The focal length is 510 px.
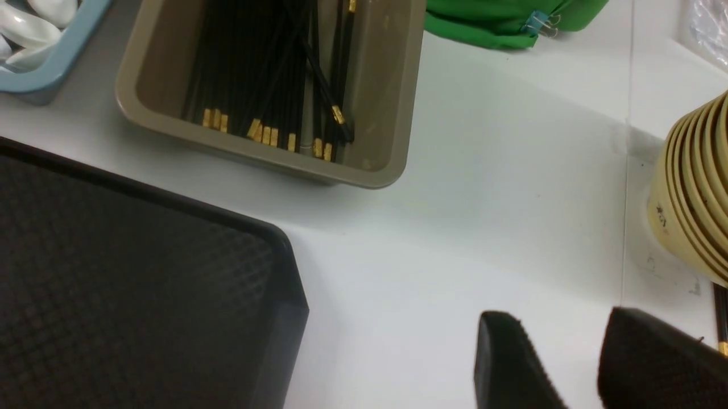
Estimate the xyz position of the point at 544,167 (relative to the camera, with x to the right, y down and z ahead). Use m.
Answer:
(0.195, -0.054, 0.593)

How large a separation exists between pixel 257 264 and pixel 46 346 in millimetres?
165

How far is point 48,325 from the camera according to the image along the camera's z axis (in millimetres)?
388

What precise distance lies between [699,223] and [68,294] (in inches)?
22.15

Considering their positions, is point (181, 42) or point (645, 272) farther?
point (645, 272)

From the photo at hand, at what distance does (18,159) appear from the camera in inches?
16.55

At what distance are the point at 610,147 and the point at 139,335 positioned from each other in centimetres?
55.1

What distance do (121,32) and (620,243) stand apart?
1.857 ft

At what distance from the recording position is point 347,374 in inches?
17.82

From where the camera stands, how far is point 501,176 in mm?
572

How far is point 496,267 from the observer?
531 mm

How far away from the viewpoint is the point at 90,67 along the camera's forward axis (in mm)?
471

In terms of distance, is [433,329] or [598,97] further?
[598,97]

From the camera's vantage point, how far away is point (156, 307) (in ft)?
1.36

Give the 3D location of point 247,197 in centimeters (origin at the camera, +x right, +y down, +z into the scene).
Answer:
(-11.7, -1.5, 47.9)

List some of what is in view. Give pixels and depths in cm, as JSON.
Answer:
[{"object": "tray", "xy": [114, 272], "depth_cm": 41.3}]

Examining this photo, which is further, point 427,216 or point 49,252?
point 427,216

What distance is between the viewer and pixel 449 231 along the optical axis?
0.53 m
